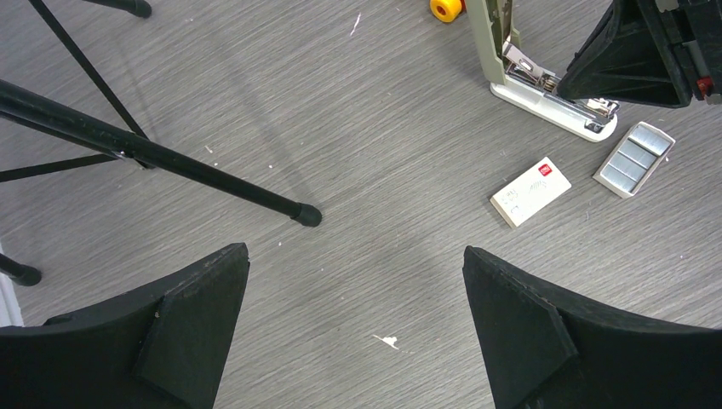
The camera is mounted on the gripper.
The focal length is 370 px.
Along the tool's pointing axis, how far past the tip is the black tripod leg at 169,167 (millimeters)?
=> ~80 millimeters.
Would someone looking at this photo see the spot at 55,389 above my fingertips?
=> No.
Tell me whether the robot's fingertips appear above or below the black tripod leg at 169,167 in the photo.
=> Below.
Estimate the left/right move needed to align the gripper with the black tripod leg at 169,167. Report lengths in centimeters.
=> Left 11.3 centimeters.
